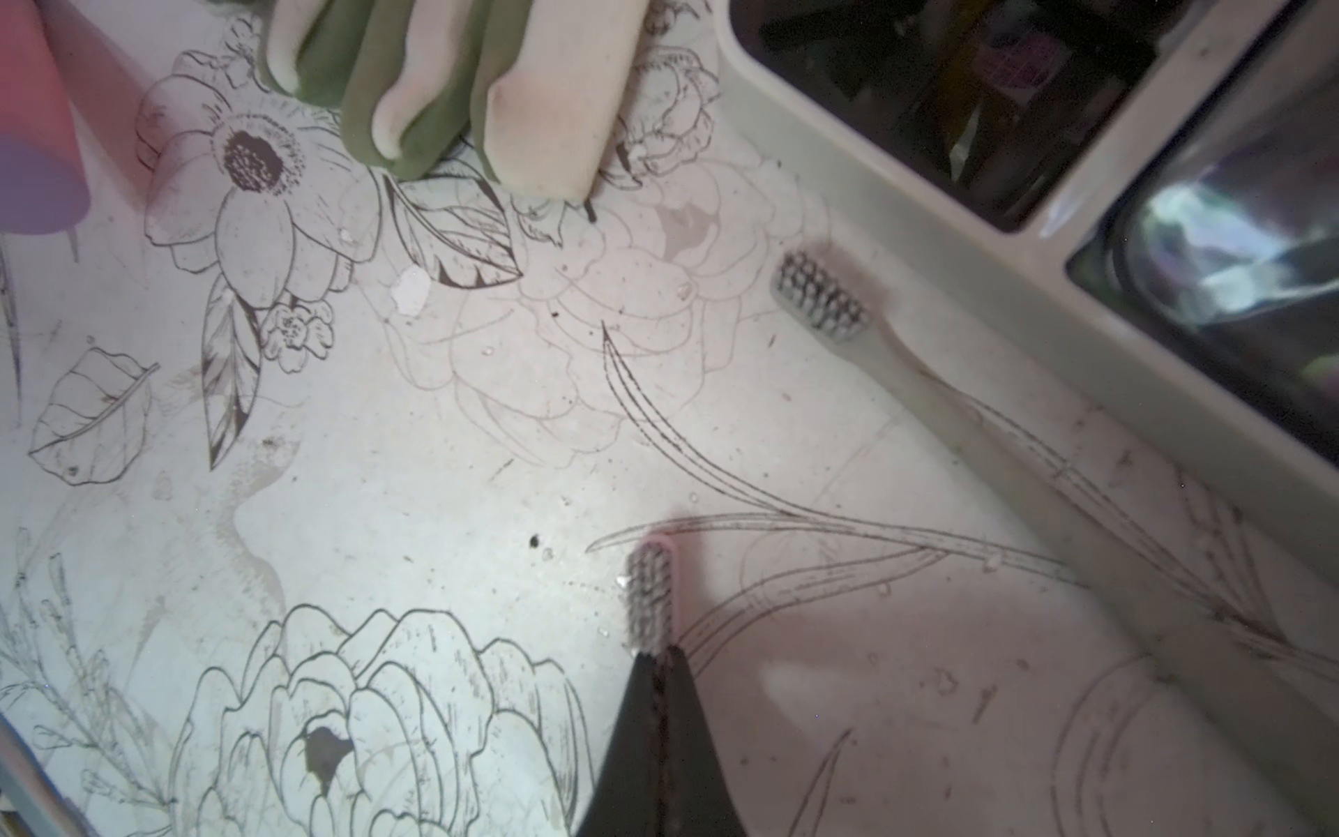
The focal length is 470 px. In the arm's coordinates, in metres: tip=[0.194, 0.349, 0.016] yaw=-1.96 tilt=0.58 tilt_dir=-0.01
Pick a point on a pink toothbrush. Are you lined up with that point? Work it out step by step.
Pink toothbrush: at (649, 593)
Going straight down, the gripper lands at: (669, 661)
Gap right in the picture ≈ -0.003 m
Gap up in the picture ≈ 0.014 m
Picture right, in the arm's axes = (cos(yaw), sin(yaw)) = (cos(-1.96), sin(-1.96)) = (-0.379, -0.925)
Picture up, in the arm's axes = (-sin(yaw), cos(yaw)) = (0.925, -0.379)
Move = gap right * picture right + gap up * picture up = -0.003 * (-0.379, -0.925) + 0.014 * (0.925, -0.379) = (0.014, -0.003) m
New position = tip + move = (0.194, 0.349) + (0.014, -0.003) = (0.208, 0.346) m
Distance to move = sqrt(0.014^2 + (-0.003)^2) = 0.014 m
Lined up (within 0.02 m)? 0.014 < 0.02, so yes
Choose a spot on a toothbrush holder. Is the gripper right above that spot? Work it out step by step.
Toothbrush holder: at (1050, 304)
Going straight down, the gripper lands at: (669, 661)
Gap right in the picture ≈ 0.067 m
Gap up in the picture ≈ 0.065 m
Picture right, in the arm's axes = (cos(yaw), sin(yaw)) = (cos(-1.96), sin(-1.96)) = (-0.379, -0.925)
Picture up, in the arm's axes = (-sin(yaw), cos(yaw)) = (0.925, -0.379)
Move = gap right * picture right + gap up * picture up = 0.067 * (-0.379, -0.925) + 0.065 * (0.925, -0.379) = (0.035, -0.087) m
New position = tip + move = (0.194, 0.349) + (0.035, -0.087) = (0.229, 0.262) m
Distance to move = sqrt(0.035^2 + (-0.087)^2) = 0.094 m
Lined up (within 0.02 m)? 0.094 >= 0.02, so no
